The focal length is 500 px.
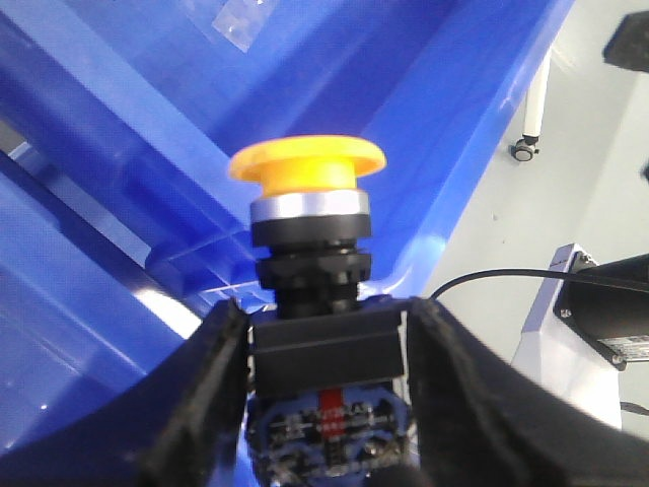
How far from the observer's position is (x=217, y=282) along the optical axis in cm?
25.2

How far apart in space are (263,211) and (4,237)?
2.84 inches

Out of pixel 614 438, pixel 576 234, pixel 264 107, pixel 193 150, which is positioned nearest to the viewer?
pixel 614 438

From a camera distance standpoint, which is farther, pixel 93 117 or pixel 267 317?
pixel 93 117

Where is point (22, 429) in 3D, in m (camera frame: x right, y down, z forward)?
(-0.156, 0.107, 0.258)

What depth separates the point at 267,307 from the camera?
0.256 meters

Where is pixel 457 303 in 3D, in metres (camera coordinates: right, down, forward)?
(0.372, 0.233, 1.400)

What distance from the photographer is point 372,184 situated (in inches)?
11.62

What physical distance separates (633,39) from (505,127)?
6.3cm

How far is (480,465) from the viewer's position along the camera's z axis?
0.258ft

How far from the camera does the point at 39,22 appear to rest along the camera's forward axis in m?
0.142

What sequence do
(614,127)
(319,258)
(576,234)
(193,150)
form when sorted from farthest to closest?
(614,127), (576,234), (193,150), (319,258)

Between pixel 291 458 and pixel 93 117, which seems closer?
pixel 291 458

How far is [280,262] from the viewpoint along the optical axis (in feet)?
0.352

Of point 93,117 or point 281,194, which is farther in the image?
point 93,117

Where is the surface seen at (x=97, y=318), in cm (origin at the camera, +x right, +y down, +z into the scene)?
(-6.3, 2.7, 13.8)

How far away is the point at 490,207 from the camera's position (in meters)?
1.564

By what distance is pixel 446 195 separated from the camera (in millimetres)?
217

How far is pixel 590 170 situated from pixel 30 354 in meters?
1.929

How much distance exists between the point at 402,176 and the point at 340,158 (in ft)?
0.534

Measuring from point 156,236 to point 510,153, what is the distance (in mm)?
1594

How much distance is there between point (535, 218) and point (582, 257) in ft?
3.971

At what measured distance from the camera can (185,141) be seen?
0.519 feet
